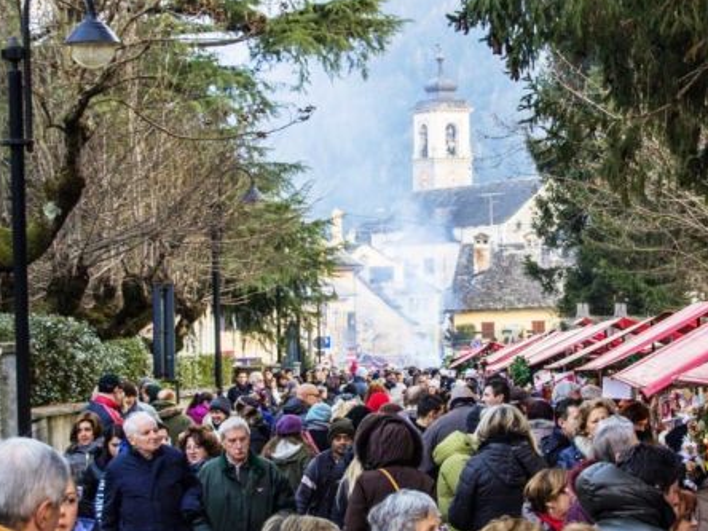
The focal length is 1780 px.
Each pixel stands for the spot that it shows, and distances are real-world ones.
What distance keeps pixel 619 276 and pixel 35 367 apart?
73.2 ft

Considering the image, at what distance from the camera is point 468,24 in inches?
479

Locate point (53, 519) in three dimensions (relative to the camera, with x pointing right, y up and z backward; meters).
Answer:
(-0.83, -0.70, -4.94)

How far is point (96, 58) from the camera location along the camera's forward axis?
47.9ft

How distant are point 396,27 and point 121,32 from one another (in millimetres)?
9842

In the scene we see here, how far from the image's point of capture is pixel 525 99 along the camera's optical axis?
52.4 ft

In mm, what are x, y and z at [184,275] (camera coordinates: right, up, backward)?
(-4024, -227, -42217)

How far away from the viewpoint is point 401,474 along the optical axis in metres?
9.83

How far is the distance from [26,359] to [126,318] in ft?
75.2

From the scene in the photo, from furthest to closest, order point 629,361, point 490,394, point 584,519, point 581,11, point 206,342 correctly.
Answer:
point 206,342, point 629,361, point 490,394, point 581,11, point 584,519

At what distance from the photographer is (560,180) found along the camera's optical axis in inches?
1338

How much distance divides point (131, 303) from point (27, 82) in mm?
21098

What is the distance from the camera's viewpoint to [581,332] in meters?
28.4

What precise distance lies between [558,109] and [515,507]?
5.82 metres

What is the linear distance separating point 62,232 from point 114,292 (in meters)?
4.54

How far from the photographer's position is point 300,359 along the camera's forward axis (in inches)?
2298

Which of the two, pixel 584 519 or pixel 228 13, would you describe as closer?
pixel 584 519

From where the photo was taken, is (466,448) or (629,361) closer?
(466,448)

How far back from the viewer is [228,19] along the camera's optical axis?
3293cm

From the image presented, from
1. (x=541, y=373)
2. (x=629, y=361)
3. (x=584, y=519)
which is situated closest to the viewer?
(x=584, y=519)

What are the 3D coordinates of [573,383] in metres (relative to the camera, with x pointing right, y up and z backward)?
(3.11, -1.68, -25.17)

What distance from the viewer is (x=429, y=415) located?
15.3 metres

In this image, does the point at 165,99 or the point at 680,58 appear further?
the point at 165,99
